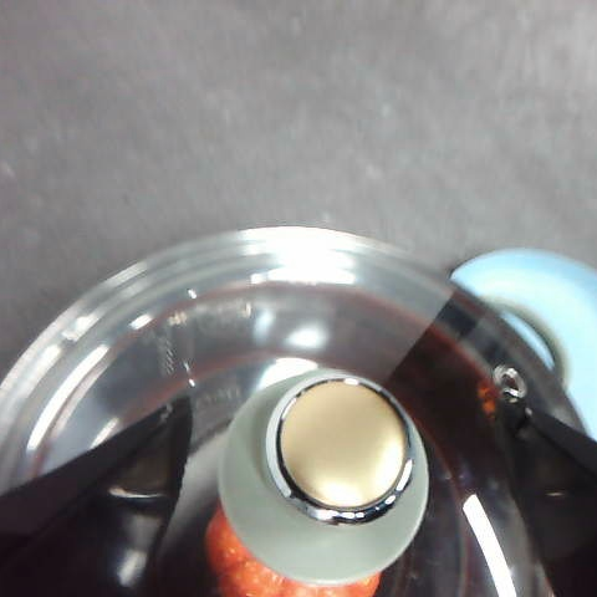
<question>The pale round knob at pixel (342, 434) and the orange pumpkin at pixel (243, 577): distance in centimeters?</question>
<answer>10.8 cm.</answer>
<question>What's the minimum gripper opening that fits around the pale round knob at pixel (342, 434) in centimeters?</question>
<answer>4.0 cm.</answer>
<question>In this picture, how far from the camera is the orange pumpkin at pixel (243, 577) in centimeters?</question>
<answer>23.6 cm.</answer>
